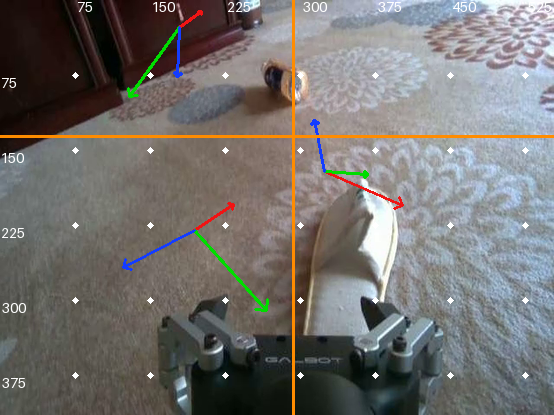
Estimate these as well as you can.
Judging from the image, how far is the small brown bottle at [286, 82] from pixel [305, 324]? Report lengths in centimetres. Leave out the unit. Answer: 54.8
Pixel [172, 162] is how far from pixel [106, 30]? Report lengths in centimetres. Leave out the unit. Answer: 74.8
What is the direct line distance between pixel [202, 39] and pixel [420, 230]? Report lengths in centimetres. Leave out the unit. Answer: 123.1
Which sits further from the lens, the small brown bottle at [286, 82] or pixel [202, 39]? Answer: pixel [202, 39]
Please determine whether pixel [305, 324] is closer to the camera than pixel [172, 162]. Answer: yep
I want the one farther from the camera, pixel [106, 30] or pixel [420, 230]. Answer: pixel [106, 30]
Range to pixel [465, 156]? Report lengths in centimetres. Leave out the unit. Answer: 49.1
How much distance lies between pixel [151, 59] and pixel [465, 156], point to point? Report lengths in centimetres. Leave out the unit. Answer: 117.5
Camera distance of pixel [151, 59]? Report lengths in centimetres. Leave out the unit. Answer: 117.5
